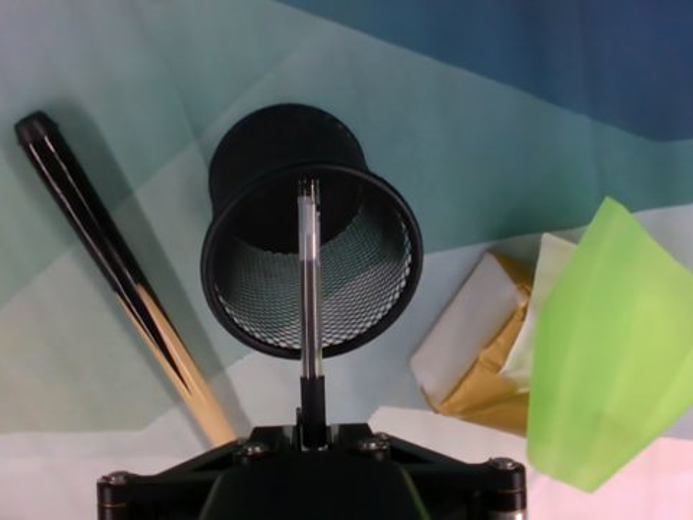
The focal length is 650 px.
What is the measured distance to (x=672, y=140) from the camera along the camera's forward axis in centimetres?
37.5

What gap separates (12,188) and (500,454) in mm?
364

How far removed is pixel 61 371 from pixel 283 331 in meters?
0.163

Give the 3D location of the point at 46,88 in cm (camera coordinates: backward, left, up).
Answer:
(-29.7, 13.8, 7.9)

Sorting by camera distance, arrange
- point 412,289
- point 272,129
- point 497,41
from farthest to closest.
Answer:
point 497,41 → point 272,129 → point 412,289

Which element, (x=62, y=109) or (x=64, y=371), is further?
(x=64, y=371)

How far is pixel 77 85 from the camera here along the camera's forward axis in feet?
0.981

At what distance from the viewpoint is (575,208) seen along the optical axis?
0.385m

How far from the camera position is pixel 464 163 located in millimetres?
357

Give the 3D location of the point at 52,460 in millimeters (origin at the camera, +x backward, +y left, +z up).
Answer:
(-401, 184, -125)

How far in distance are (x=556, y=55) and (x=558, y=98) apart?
2.3 cm

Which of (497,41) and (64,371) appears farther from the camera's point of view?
(64,371)

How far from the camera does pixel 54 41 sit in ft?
0.946

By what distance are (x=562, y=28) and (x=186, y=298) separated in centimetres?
24.2

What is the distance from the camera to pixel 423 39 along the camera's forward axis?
0.320 metres

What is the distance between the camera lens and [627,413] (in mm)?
388

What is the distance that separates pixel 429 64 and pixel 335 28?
5.1cm

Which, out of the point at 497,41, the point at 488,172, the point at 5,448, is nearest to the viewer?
the point at 497,41

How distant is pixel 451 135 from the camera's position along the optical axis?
0.348 metres

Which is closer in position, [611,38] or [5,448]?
[611,38]

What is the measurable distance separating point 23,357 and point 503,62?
11.99 inches

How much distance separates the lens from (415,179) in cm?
35.6

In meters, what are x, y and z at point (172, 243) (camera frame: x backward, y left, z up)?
(-0.347, 0.093, 0.009)
